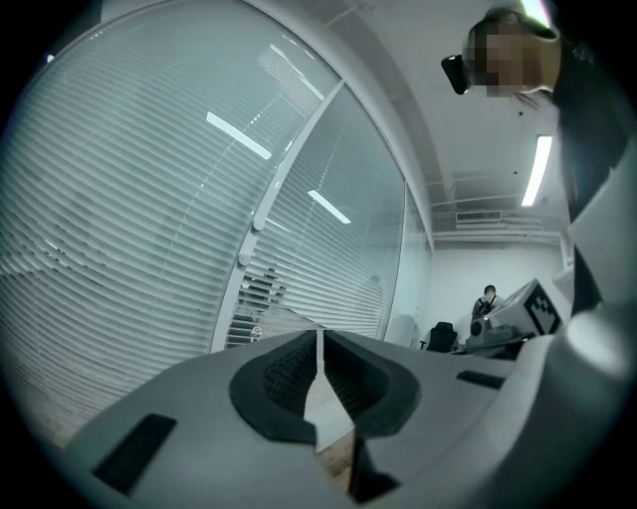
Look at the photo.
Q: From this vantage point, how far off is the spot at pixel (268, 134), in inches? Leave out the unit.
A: 16.8
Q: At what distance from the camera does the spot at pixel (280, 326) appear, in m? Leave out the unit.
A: 0.473
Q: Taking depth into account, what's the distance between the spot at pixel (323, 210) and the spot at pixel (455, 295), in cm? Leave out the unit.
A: 369.6
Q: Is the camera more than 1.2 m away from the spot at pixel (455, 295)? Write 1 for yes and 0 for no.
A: 1
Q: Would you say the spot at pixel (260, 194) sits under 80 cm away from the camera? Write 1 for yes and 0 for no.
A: 1
